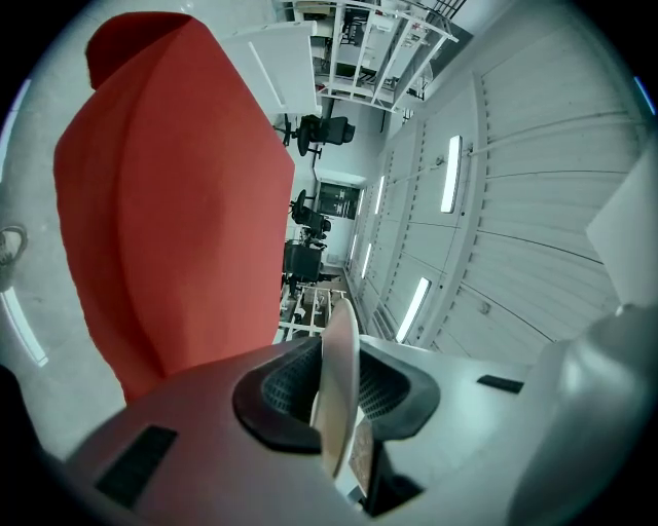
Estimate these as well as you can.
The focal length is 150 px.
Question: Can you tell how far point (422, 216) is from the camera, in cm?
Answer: 274.3 cm

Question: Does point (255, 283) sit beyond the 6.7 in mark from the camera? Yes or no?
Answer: yes

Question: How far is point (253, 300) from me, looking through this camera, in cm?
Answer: 36.9 cm

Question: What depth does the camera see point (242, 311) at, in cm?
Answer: 30.5 cm

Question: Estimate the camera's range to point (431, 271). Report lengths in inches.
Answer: 91.6 in

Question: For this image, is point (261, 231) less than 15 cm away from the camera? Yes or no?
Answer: no

